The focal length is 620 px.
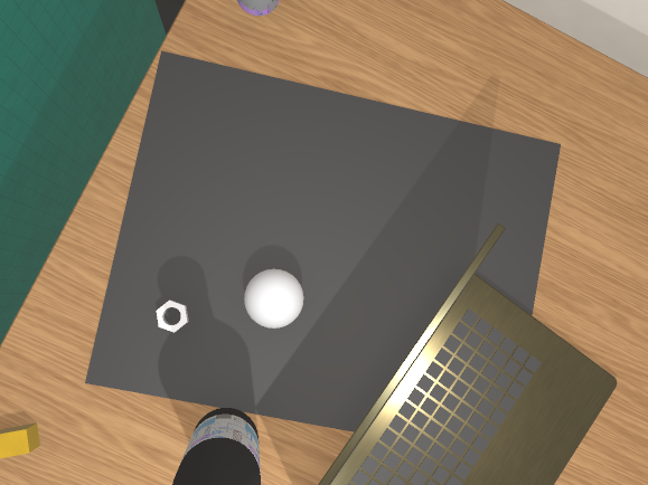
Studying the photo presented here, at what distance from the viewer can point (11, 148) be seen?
3.469 ft

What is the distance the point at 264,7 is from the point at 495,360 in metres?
0.500

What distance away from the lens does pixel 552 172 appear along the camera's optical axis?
2.578ft

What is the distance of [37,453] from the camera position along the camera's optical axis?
0.691 meters

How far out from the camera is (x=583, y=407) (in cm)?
75.3

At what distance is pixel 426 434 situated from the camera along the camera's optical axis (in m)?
0.728

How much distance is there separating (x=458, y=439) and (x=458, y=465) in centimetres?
3.0

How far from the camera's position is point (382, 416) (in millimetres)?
724

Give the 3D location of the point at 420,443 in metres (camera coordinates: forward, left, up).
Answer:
(0.726, -0.113, -0.235)

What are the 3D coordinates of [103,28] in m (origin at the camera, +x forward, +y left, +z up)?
(1.186, 0.418, 0.407)

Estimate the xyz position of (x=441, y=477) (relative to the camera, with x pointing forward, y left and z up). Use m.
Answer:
(0.725, -0.138, -0.275)

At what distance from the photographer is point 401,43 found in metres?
0.780

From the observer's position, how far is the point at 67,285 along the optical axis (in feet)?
2.328

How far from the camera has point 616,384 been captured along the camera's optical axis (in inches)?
29.93

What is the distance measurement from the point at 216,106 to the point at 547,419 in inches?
21.49

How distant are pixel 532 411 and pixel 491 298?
5.64 inches
